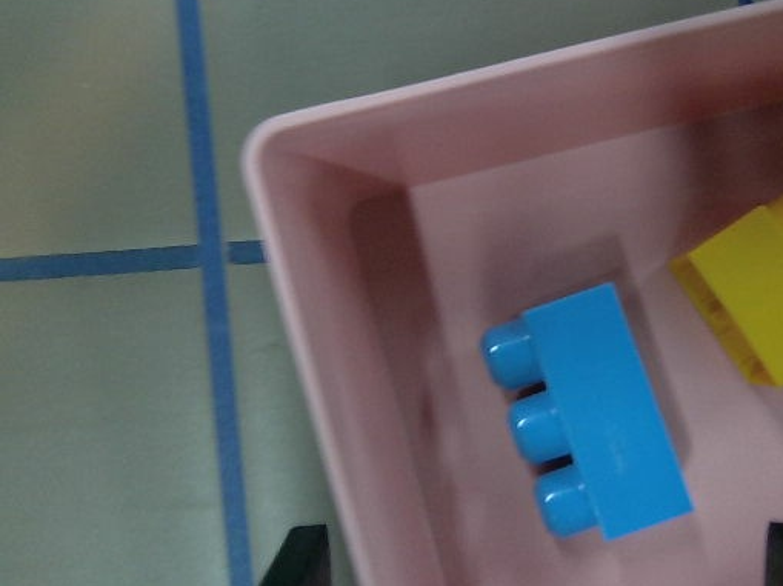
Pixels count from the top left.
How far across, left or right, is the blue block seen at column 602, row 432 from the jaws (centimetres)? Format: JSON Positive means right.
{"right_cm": 2.8}

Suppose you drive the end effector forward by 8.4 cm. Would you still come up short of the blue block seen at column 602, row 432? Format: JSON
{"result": true}

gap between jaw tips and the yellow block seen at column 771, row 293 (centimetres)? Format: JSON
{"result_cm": 16.1}

